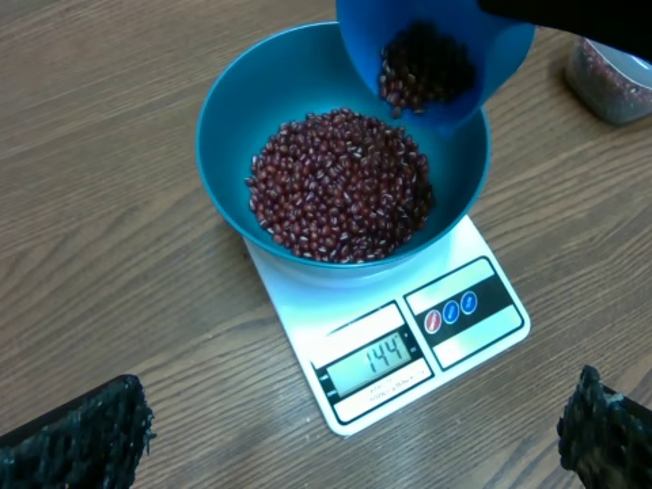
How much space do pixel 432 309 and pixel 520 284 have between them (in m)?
0.077

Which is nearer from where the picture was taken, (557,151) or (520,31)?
(520,31)

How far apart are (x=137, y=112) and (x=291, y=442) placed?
29.5cm

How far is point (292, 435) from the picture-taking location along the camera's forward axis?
28.2 cm

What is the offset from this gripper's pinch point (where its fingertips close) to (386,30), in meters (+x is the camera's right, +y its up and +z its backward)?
(0.022, 0.138, -0.117)

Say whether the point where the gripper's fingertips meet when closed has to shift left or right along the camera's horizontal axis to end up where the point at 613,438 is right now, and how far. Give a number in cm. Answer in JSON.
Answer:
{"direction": "right", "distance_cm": 4.6}

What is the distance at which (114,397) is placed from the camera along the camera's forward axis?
0.088 metres

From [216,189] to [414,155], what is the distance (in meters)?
0.135

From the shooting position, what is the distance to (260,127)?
306 mm

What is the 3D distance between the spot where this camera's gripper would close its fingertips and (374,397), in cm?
19.1

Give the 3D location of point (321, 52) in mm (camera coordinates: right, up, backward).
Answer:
(-3, 127, -293)

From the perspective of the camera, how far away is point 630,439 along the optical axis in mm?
72

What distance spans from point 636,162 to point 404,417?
28.8 cm

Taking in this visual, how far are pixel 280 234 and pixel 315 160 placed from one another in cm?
5.4

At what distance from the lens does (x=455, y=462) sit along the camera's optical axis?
0.270 meters

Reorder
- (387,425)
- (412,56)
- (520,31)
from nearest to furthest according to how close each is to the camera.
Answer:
(520,31) → (412,56) → (387,425)

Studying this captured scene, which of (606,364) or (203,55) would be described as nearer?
(606,364)

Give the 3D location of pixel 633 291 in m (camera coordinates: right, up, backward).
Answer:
(0.229, -0.035, -0.307)

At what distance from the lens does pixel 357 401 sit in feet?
0.897

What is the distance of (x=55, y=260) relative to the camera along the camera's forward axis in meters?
0.337

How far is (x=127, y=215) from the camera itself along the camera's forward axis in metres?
0.349

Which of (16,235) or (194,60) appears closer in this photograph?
(16,235)

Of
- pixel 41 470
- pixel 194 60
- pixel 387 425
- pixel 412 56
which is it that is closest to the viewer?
pixel 41 470

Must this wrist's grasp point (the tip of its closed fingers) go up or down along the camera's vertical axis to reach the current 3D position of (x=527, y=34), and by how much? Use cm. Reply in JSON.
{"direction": "up", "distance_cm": 11.7}

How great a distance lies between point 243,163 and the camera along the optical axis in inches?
11.74

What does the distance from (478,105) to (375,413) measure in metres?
0.190

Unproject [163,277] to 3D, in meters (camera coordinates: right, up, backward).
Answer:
(-0.116, -0.024, -0.328)
